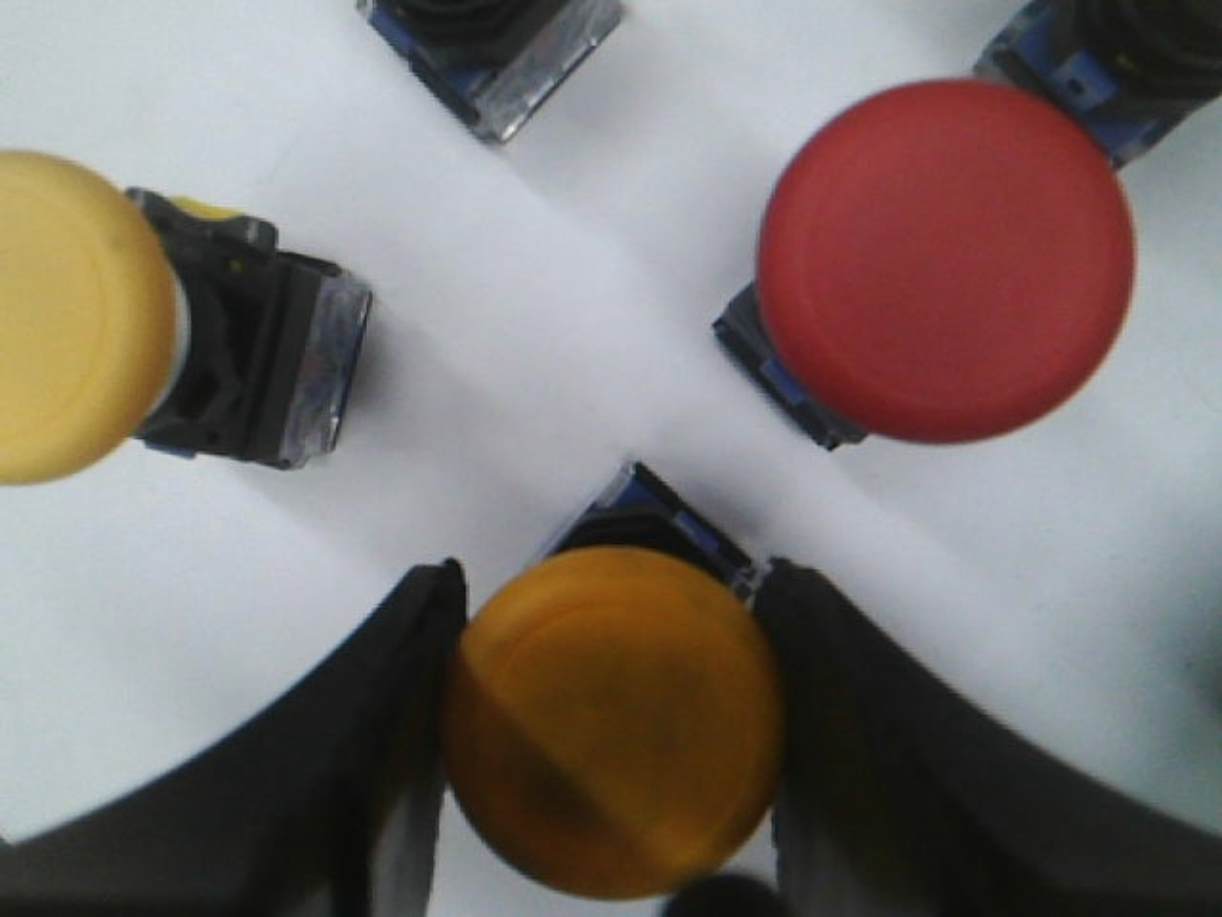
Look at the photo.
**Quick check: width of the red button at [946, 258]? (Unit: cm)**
3.8 cm

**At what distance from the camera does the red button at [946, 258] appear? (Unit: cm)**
9.7 cm

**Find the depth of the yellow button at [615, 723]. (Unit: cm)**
10.1 cm

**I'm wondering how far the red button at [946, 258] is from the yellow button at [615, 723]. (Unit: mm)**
60 mm

